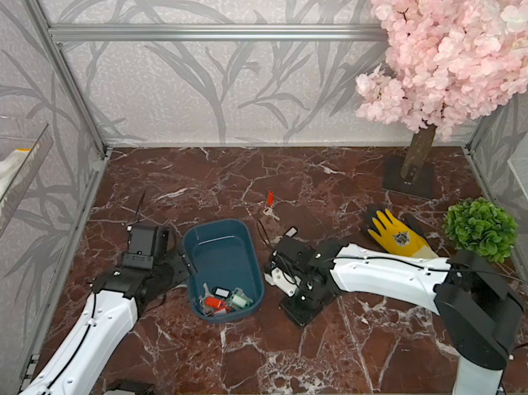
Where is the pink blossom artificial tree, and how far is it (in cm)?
(464, 27), 62.9 cm
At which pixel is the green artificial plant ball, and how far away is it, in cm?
(482, 224), 87.7 cm
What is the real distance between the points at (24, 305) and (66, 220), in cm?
26.0
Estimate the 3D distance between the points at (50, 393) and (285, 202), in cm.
74.7
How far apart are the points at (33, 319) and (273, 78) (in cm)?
85.5
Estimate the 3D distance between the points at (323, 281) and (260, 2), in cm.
66.5
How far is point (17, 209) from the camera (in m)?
0.694
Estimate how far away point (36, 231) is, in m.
0.951
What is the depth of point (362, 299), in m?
0.917
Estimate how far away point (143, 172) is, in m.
1.171
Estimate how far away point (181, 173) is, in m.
1.169
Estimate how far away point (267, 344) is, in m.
0.848
